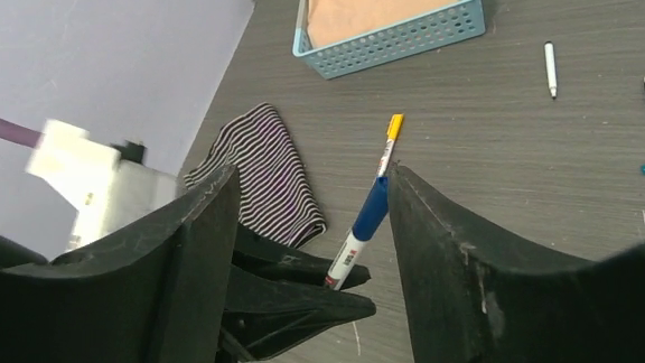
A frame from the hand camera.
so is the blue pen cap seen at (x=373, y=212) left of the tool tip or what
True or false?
False
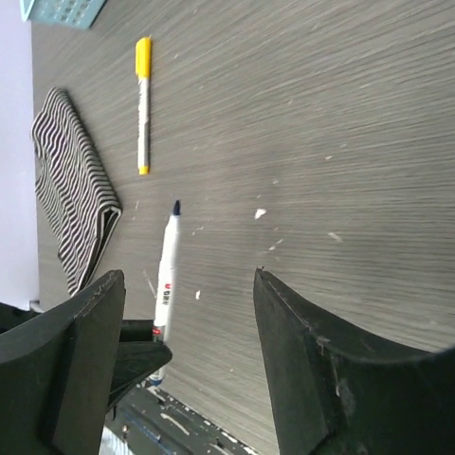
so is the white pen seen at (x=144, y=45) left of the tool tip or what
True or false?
True
